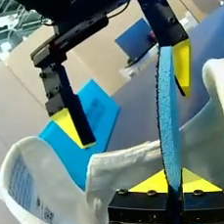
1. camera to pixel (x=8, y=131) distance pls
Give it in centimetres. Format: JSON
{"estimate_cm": 194.3}
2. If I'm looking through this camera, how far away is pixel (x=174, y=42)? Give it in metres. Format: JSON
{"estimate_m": 0.126}
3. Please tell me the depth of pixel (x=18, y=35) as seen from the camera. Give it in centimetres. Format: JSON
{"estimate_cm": 679.2}
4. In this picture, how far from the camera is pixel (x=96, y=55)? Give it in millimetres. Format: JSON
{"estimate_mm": 2559}
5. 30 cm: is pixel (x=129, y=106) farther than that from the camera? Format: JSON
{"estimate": true}
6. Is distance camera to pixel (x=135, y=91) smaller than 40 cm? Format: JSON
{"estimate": false}
